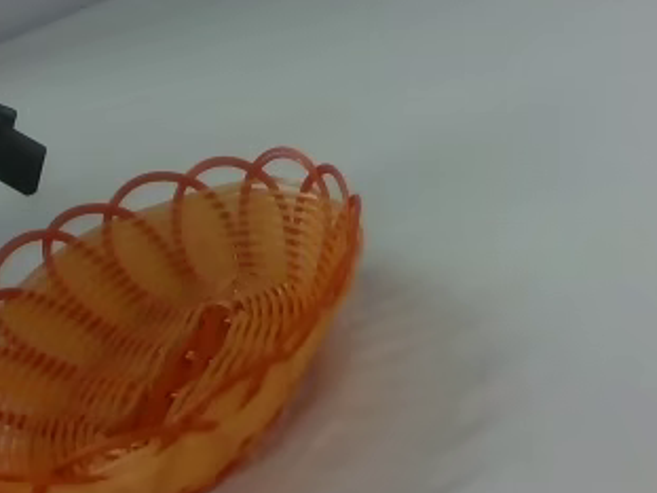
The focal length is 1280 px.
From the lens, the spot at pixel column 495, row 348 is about 0.426 meters away.
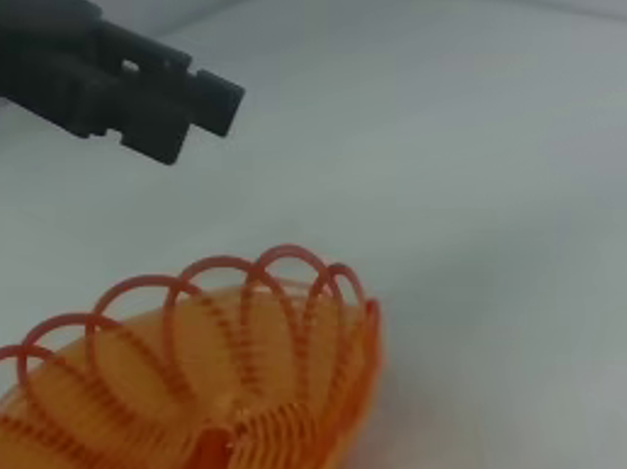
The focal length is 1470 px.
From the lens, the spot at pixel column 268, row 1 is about 0.928 meters away.
